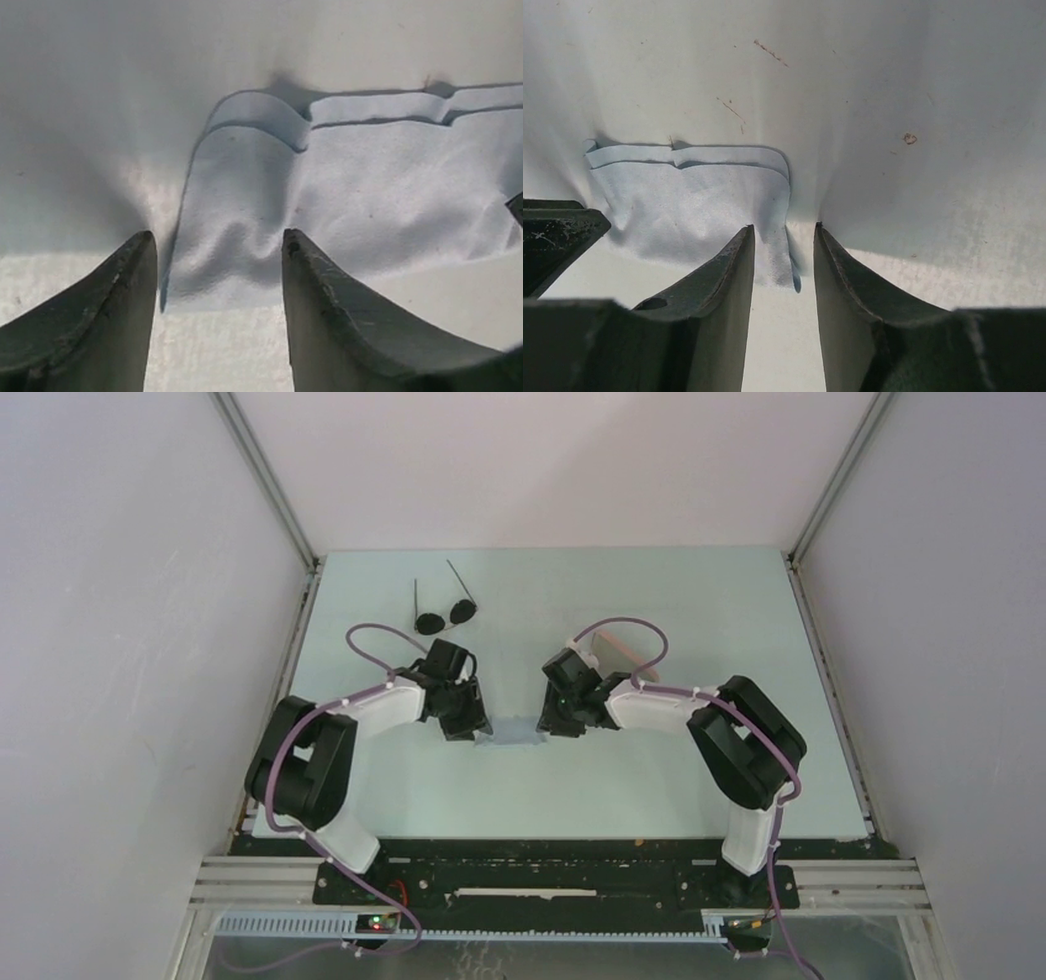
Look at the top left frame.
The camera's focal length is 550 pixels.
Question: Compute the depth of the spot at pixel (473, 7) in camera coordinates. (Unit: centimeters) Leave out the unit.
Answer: 15.2

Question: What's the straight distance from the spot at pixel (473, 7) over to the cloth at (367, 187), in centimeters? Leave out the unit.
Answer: 6.0

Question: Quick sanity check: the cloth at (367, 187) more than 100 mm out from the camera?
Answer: Yes

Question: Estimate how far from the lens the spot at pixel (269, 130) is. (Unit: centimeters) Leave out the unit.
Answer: 14.7

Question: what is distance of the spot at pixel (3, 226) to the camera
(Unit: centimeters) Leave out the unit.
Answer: 13.0

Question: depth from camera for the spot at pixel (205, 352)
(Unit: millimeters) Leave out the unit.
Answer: 190

